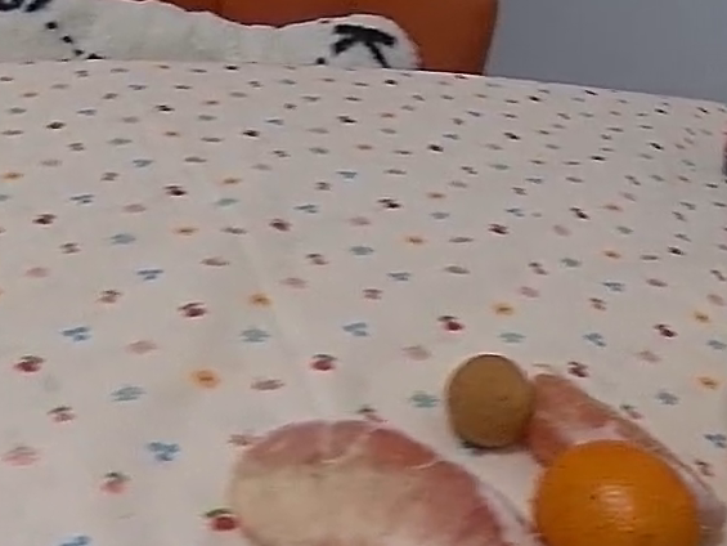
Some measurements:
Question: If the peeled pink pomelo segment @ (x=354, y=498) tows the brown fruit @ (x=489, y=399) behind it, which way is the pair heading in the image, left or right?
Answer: left

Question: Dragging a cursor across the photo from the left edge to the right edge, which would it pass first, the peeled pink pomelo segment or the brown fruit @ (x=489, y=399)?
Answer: the peeled pink pomelo segment

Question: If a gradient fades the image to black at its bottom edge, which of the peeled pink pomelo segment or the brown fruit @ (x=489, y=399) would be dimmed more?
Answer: the peeled pink pomelo segment

